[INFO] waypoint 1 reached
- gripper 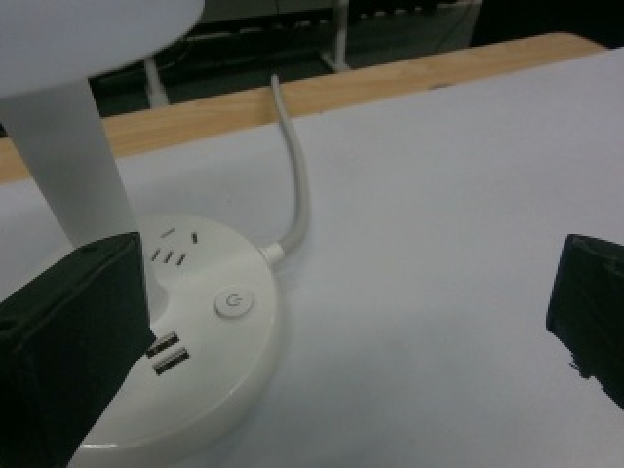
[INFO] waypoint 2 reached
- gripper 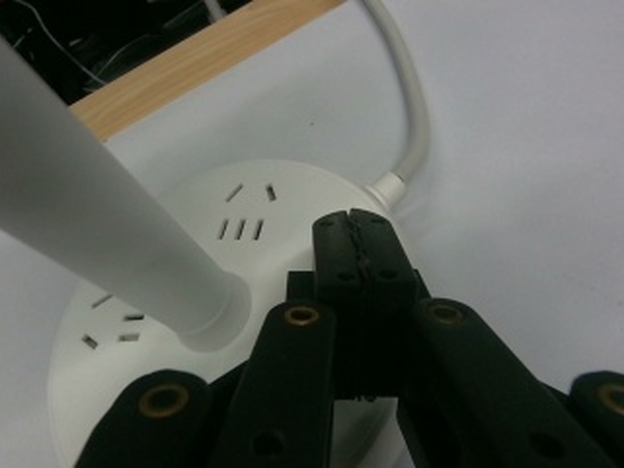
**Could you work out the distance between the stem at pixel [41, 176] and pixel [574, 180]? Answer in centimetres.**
15.3 cm

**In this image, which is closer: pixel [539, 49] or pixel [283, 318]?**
pixel [283, 318]

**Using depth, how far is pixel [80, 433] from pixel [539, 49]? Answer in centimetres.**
21.5 cm

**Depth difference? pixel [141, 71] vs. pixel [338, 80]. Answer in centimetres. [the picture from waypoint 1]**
128.5 cm

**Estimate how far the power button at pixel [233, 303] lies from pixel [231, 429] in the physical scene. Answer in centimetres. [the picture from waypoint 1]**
5.0 cm

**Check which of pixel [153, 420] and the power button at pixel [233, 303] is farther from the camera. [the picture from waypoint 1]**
the power button at pixel [233, 303]

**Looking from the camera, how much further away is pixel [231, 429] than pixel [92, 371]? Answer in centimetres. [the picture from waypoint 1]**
9.6 cm

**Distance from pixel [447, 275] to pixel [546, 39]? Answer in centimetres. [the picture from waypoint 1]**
42.5 cm

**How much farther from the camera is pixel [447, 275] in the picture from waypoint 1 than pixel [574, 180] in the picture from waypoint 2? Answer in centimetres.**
8.7 cm

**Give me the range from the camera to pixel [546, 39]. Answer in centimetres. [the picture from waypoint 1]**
50.2 cm

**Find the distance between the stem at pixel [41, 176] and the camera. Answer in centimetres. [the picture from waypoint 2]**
6.5 cm

